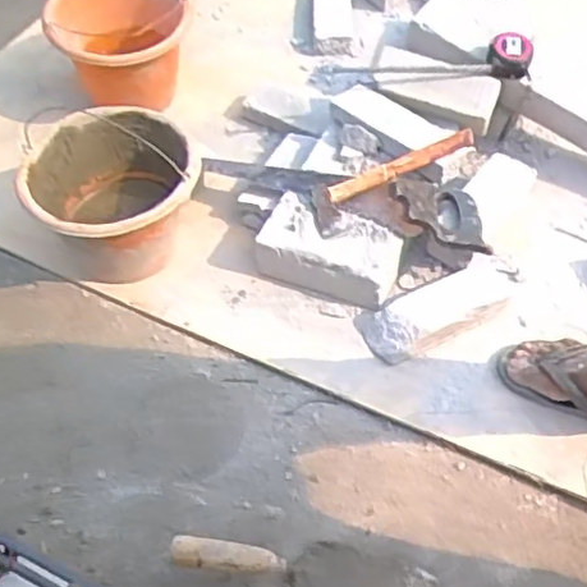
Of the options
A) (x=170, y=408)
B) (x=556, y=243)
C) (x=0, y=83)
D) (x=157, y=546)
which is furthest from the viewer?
(x=0, y=83)

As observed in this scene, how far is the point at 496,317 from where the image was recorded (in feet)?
3.666

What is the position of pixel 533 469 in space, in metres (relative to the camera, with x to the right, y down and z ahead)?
(0.313, 0.230, 0.987)

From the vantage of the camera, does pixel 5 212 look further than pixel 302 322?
Yes

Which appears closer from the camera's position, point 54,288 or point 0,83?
point 54,288

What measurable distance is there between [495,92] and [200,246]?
560mm

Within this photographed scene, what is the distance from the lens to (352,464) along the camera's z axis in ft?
3.338

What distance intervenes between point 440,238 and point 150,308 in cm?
45.9

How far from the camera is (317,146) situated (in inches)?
52.40

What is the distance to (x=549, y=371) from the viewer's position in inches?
40.55

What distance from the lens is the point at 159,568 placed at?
933 millimetres

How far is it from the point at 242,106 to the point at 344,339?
1.937 ft

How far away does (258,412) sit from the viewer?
1.080 metres

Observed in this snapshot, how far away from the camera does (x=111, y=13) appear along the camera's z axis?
62.81 inches

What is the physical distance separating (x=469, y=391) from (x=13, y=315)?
0.706 meters

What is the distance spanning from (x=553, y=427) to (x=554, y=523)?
13.1 cm

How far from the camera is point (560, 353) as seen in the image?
1044 mm

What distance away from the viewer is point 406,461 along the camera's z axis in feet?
3.321

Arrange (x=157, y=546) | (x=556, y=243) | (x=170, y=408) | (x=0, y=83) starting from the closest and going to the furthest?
(x=157, y=546) → (x=170, y=408) → (x=556, y=243) → (x=0, y=83)

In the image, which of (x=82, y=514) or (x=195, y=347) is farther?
(x=195, y=347)

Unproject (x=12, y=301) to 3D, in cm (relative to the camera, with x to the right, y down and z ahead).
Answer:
(-44.8, 1.3, 124.4)

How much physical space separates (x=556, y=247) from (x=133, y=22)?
969mm

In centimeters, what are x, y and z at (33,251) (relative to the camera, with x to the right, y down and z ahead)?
(-42.9, -6.9, 129.4)
